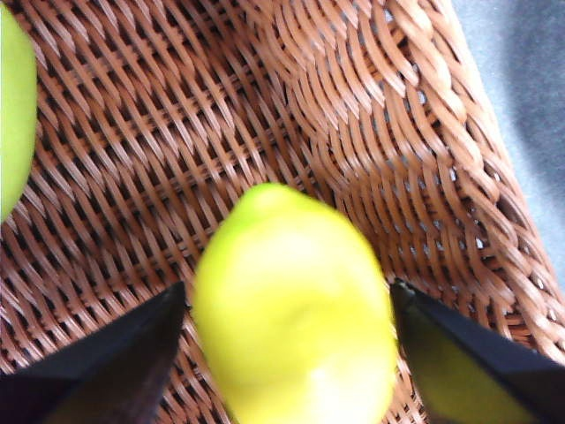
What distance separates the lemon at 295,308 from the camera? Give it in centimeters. About 9.7 centimeters.
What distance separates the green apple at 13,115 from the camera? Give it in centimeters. About 9.3 centimeters.
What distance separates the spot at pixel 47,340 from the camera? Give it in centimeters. About 14.2 centimeters.
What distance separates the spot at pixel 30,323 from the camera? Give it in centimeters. About 14.1 centimeters.
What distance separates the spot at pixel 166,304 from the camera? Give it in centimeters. About 11.3 centimeters.
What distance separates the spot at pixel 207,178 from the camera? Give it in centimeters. About 14.7 centimeters.
